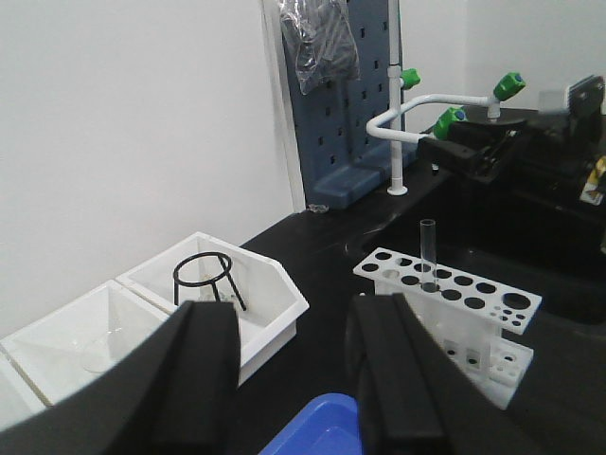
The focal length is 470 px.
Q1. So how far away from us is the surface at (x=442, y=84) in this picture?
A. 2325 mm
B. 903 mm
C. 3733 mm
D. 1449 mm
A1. D.

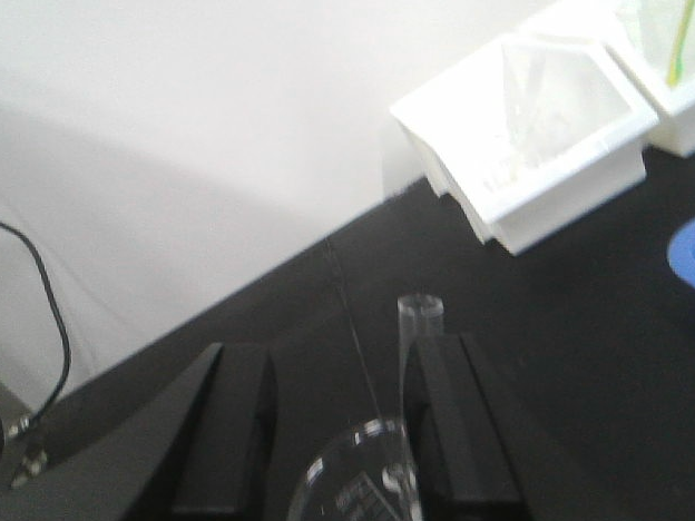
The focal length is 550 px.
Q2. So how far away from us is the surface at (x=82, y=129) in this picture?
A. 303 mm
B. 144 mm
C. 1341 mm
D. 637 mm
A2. D.

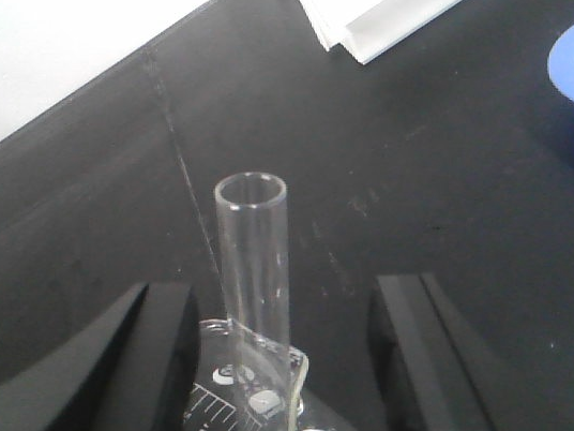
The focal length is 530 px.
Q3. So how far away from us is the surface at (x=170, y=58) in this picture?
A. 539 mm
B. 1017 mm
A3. A.

